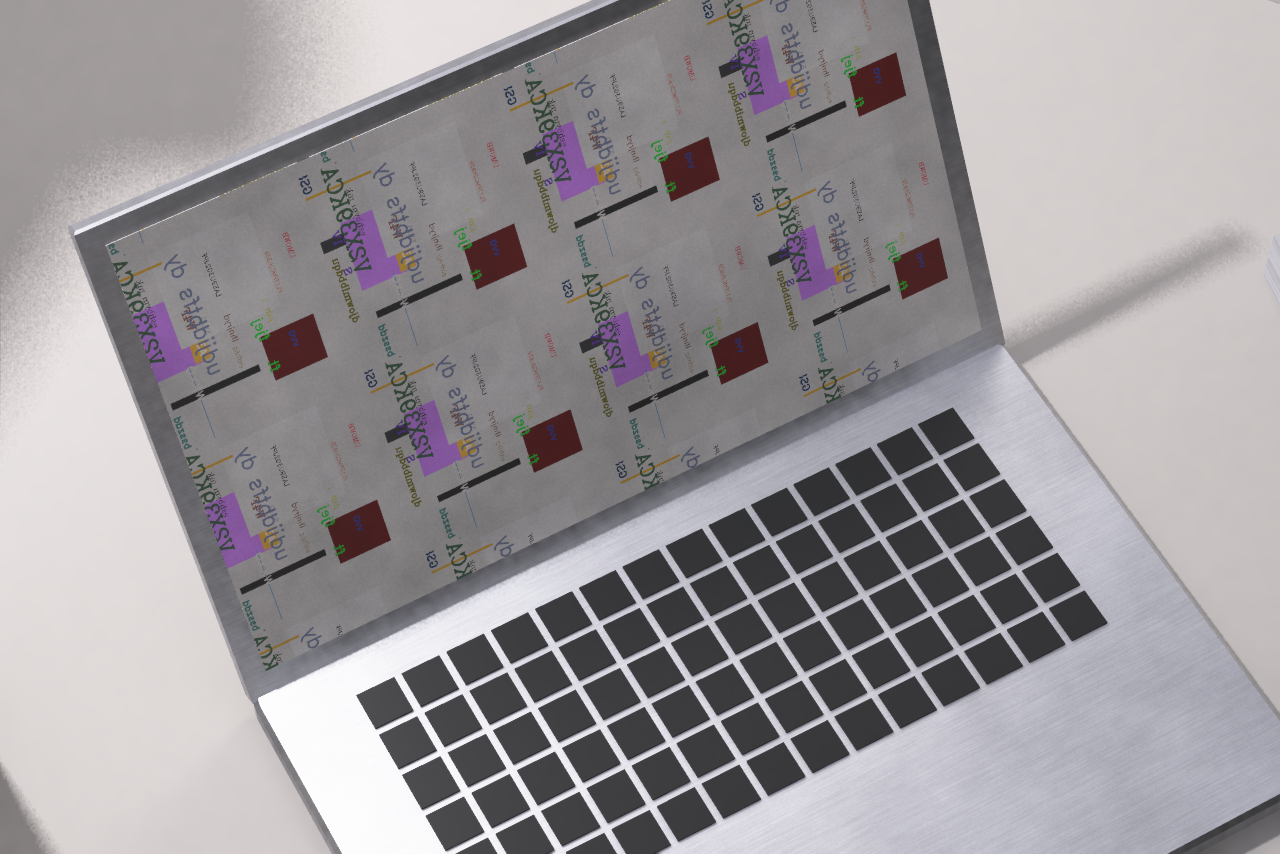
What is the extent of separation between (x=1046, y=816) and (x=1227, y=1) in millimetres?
408

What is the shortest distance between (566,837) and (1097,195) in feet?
1.21

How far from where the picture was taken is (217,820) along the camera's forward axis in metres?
1.25

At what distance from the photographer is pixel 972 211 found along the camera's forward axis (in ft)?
4.31

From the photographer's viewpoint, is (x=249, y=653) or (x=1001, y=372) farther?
(x=1001, y=372)

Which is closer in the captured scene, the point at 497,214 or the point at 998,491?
the point at 497,214

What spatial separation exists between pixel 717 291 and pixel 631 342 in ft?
0.13

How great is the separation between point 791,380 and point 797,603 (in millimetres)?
90

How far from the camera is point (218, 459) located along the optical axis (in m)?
1.21

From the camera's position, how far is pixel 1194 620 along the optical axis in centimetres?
127.6

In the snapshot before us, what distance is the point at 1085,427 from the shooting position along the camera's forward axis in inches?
52.61

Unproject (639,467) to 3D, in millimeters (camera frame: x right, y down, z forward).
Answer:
(0, 16, 1292)

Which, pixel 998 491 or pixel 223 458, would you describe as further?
pixel 998 491

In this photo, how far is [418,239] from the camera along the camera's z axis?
3.979 ft

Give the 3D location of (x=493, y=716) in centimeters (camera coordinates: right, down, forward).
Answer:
(-5.5, 10.8, 125.4)

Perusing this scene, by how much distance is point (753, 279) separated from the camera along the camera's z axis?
1.28 meters

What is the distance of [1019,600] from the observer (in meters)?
1.28
